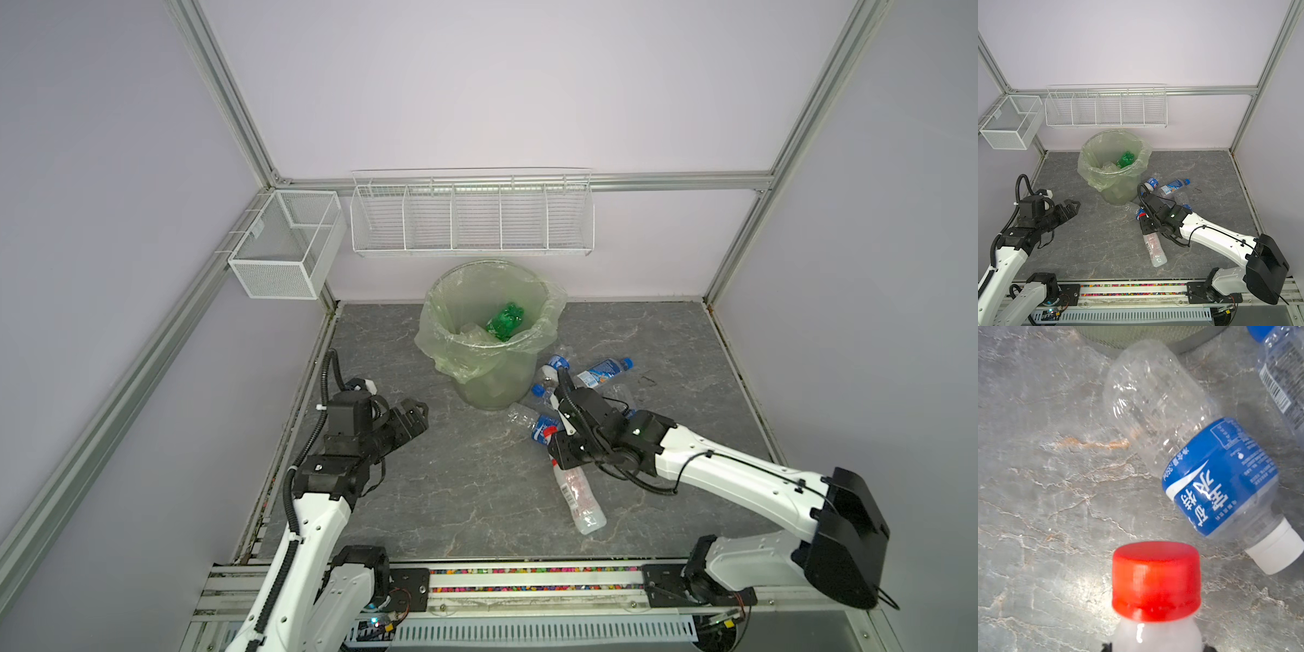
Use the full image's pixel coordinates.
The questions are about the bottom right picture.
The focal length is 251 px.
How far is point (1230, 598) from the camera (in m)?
0.198
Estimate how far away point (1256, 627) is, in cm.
19.3
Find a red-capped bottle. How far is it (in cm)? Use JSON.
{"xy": [1156, 585], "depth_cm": 7.3}
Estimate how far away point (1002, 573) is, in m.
0.254
